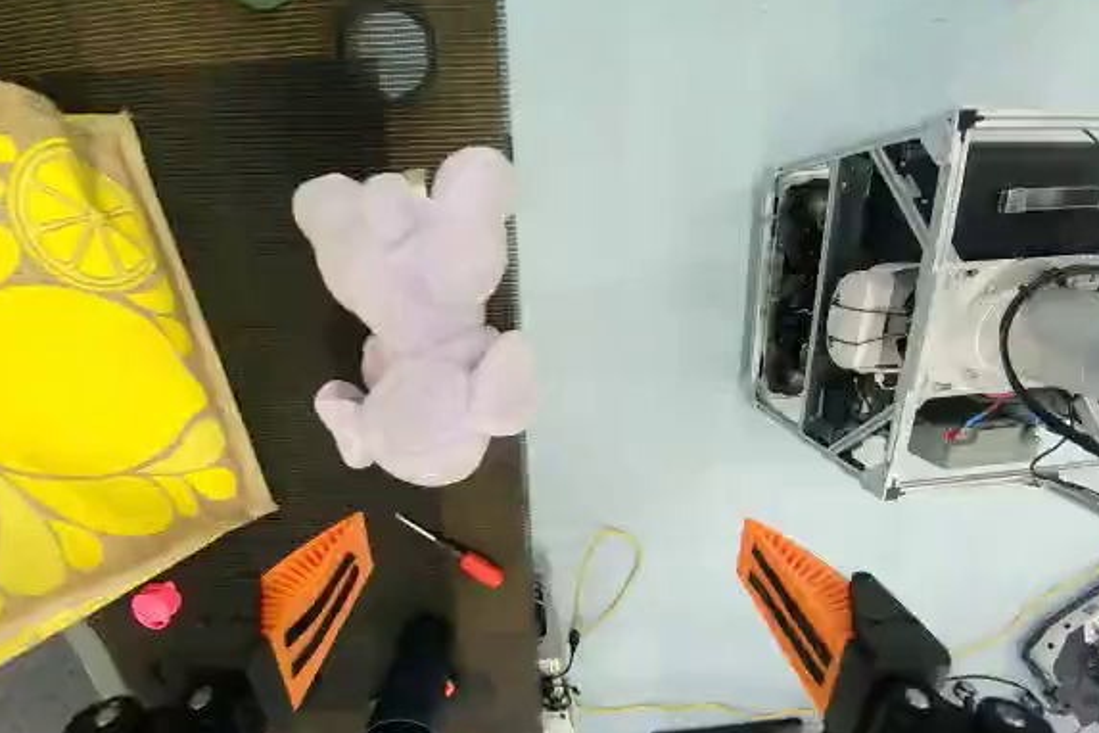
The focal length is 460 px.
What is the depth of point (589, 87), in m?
0.959
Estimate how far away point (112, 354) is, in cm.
41.0
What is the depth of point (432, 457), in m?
0.376
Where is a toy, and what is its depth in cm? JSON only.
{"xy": [411, 260], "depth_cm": 35.8}
